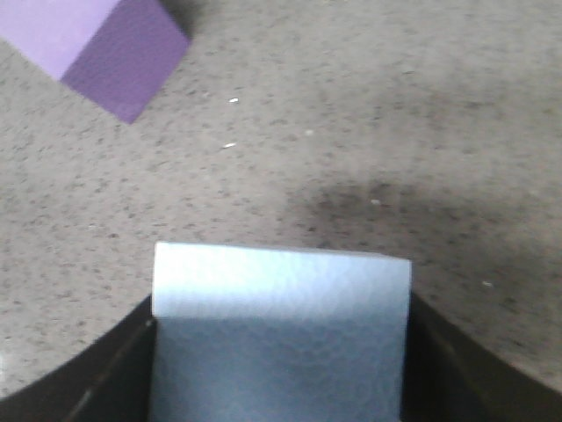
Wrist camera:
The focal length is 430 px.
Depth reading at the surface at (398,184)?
8.5 inches.
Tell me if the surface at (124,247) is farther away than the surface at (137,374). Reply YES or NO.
YES.
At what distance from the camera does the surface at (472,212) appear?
8.2 inches.
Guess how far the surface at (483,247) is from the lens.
8.1 inches.
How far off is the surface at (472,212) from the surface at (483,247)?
0.7 inches.
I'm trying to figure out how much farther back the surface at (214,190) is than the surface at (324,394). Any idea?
5.7 inches.
